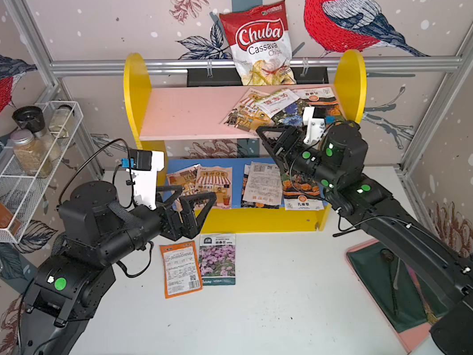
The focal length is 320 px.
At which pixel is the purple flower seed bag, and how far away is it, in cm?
(216, 252), 99.5 cm
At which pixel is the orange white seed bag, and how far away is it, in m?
(182, 276), 0.953 m
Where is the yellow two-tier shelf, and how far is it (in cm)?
(202, 154), 124.5 cm
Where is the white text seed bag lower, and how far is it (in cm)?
(263, 187), 97.8 cm
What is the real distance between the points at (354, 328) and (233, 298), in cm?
33.0
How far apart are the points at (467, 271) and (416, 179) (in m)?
0.906
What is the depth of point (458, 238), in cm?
100.2
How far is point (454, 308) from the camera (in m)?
0.436
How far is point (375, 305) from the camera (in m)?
0.888
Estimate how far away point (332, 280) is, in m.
0.941
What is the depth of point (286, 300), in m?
0.912
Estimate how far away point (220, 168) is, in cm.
102.7
